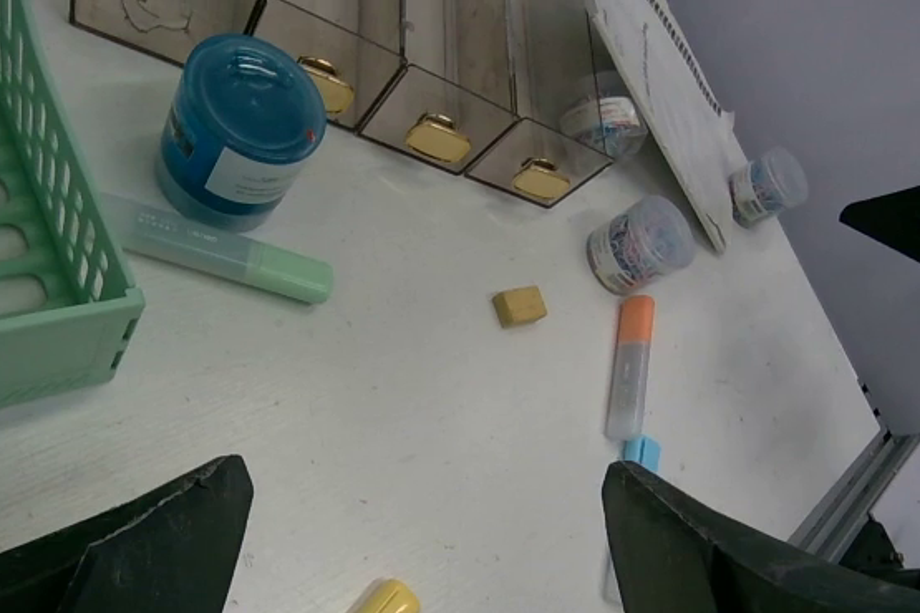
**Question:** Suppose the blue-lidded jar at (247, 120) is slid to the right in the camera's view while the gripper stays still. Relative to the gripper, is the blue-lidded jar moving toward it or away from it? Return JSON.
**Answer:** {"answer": "toward it"}

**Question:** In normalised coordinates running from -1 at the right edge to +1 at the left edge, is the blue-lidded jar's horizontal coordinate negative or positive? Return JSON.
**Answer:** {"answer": "positive"}

